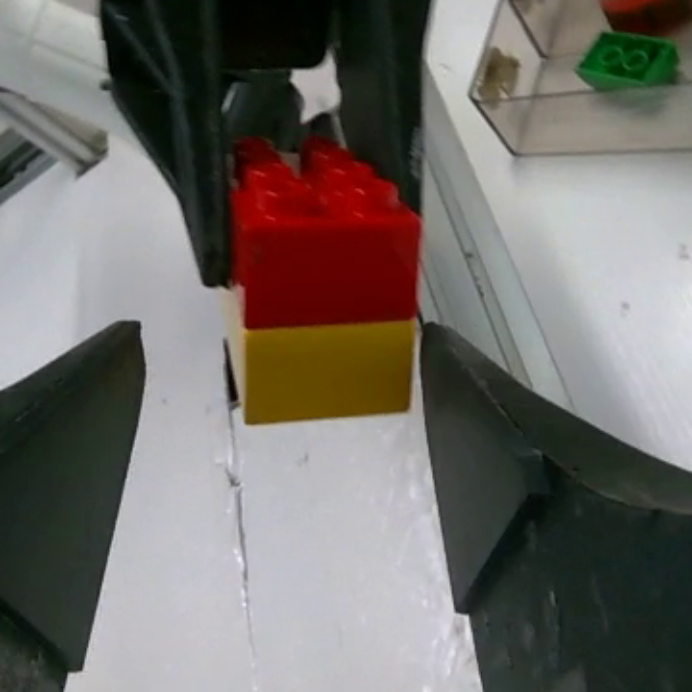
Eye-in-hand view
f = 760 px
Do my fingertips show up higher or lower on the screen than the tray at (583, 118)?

Lower

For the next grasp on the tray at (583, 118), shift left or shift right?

Right

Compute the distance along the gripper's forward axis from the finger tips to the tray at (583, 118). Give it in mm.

245 millimetres

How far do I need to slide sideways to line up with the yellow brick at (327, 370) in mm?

Right by 9 millimetres

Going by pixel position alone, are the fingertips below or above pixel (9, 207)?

Below

